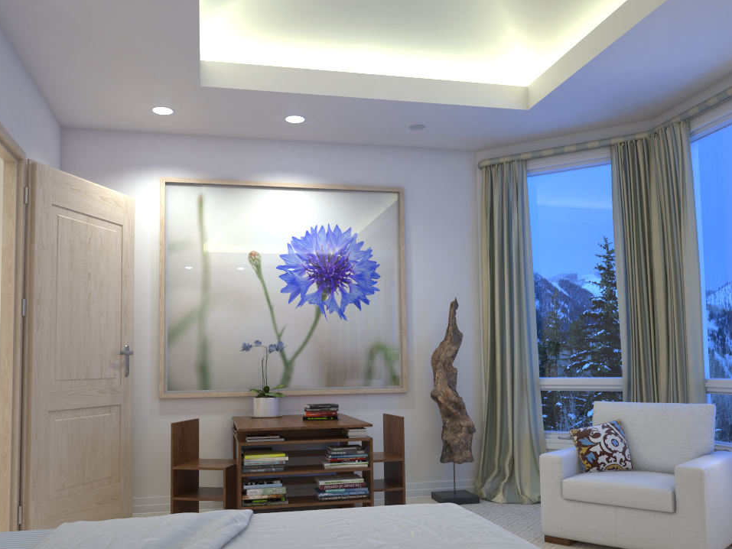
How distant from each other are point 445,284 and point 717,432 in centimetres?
197

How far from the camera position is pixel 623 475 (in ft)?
11.0

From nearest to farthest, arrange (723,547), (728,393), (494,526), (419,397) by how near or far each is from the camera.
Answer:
1. (494,526)
2. (723,547)
3. (728,393)
4. (419,397)

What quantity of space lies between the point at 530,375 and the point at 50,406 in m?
3.02

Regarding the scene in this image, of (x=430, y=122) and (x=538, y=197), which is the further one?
(x=538, y=197)

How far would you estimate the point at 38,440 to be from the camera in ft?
11.2

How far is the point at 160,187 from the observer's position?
179 inches

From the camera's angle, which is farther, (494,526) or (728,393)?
(728,393)

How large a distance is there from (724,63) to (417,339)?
8.10 feet

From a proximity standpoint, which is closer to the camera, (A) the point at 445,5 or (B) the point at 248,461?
(B) the point at 248,461

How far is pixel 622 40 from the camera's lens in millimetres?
3424

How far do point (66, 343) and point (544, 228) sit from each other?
10.6 feet

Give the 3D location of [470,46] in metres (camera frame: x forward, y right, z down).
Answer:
(4.19, 0.63, -1.37)

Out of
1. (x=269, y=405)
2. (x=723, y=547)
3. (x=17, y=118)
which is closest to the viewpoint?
(x=723, y=547)

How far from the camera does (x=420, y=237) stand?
4922 mm

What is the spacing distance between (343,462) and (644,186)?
2.61m

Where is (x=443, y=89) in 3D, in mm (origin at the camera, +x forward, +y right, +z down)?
(4191, 467, -1120)

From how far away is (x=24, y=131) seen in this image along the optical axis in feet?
11.6

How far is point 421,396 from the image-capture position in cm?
477

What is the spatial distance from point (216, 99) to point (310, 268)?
4.19 feet

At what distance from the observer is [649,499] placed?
3.11 meters

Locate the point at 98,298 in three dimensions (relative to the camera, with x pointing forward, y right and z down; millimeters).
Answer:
(3940, -1567, 141)

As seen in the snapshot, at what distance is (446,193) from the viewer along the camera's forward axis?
16.4 ft
